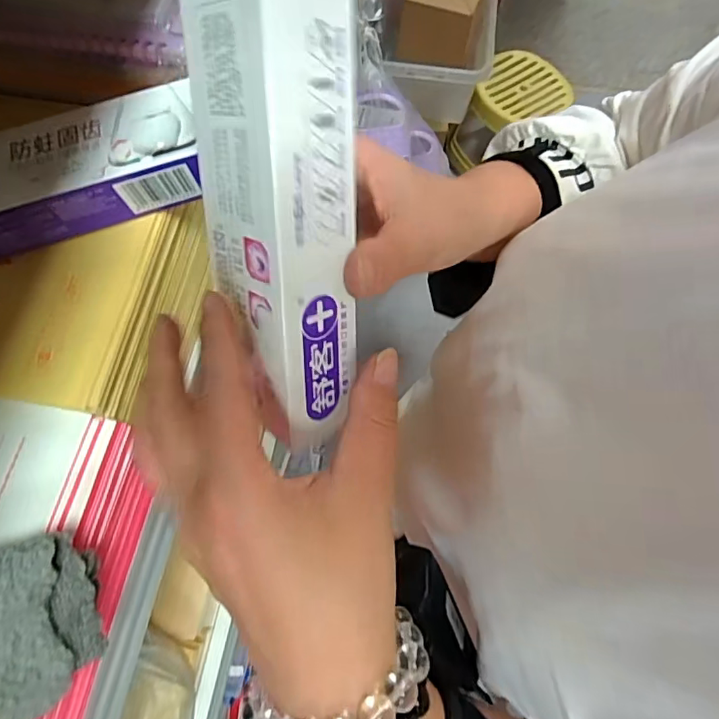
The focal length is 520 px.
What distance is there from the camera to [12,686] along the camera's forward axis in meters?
0.220

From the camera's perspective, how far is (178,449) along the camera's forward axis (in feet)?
0.613

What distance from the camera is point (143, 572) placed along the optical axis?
33.8cm

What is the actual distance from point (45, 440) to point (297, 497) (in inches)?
6.15

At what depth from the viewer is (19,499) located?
0.250 metres

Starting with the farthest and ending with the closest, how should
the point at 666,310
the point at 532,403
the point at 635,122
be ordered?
the point at 635,122
the point at 532,403
the point at 666,310

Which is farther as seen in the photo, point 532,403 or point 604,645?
point 532,403

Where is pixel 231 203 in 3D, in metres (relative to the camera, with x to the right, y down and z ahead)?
(-0.047, -0.057, 0.182)

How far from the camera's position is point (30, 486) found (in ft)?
0.826

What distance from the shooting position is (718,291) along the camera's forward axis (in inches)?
6.79

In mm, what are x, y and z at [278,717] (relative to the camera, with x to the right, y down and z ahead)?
(-27, 115, 184)

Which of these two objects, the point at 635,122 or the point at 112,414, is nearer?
the point at 112,414

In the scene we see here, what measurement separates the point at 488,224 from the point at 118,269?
0.195 m

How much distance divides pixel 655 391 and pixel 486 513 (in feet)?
0.267

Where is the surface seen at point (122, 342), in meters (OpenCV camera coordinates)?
(-0.124, -0.010, 0.269)

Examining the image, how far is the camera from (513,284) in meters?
0.243

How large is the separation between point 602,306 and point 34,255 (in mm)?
285

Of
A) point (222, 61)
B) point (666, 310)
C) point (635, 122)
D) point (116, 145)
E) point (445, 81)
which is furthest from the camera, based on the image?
point (445, 81)

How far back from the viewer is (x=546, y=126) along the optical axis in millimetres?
309

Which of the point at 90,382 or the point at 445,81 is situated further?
the point at 445,81

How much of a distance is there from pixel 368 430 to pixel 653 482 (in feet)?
0.299

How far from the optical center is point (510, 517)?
8.14 inches

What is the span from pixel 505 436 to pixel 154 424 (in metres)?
0.140
